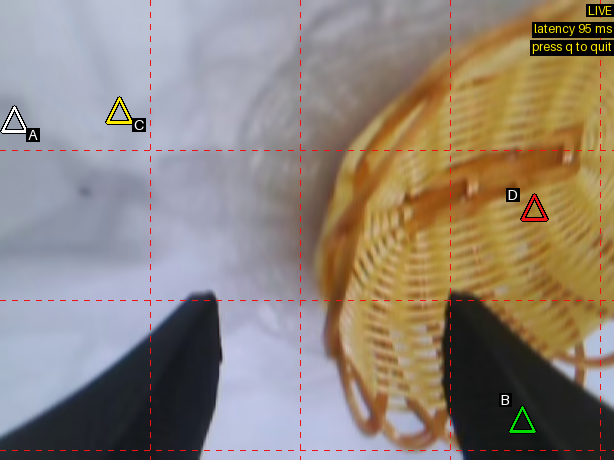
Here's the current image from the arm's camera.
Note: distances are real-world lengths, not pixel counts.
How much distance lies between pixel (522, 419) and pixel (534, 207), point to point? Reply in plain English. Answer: ~14.2 centimetres
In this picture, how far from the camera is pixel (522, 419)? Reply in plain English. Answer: It's 8.2 centimetres away.
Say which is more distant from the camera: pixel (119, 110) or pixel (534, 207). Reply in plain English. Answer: I'd go with pixel (534, 207).
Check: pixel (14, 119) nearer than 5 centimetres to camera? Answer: No
